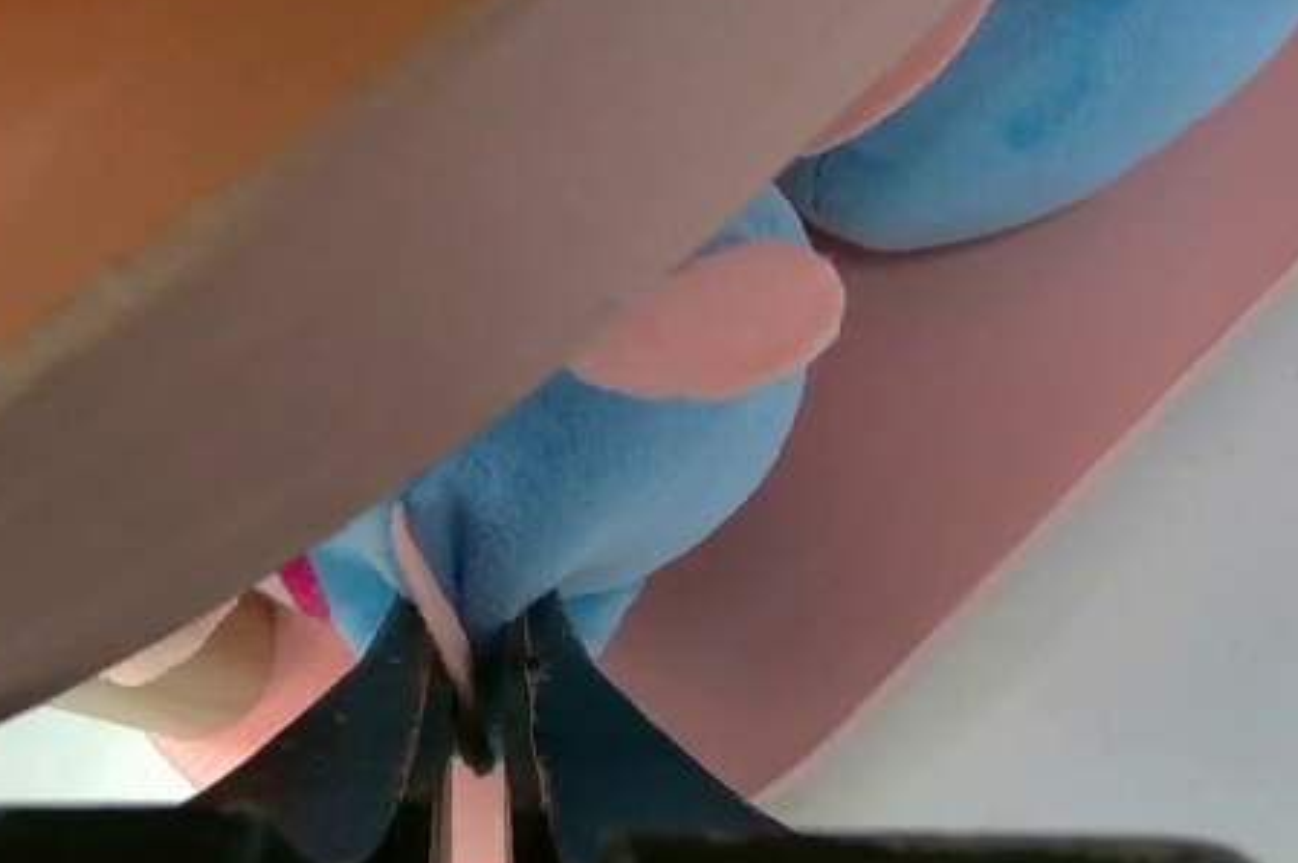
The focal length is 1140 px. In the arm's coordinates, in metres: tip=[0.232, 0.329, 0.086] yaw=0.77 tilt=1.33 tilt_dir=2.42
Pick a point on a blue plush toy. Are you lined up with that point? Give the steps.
Blue plush toy: pixel (604, 502)
Going straight down, the gripper lands at: (487, 595)
Offset right in the picture ≈ 0.021 m
Offset up in the picture ≈ 0.002 m
Picture right, in the arm's axes = (cos(yaw), sin(yaw)) = (cos(0.77), sin(0.77)) = (0.718, 0.696)
Picture up, in the arm's axes = (-sin(yaw), cos(yaw)) = (-0.696, 0.718)
Move = offset right * picture right + offset up * picture up = 0.021 * (0.718, 0.696) + 0.002 * (-0.696, 0.718) = (0.014, 0.016) m
Goal = tip + move = (0.232, 0.329) + (0.014, 0.016) = (0.246, 0.345) m
Distance to move = sqrt(0.014^2 + 0.016^2) = 0.021 m
Lined up (within 0.02 m)? 0.021 >= 0.02, so no
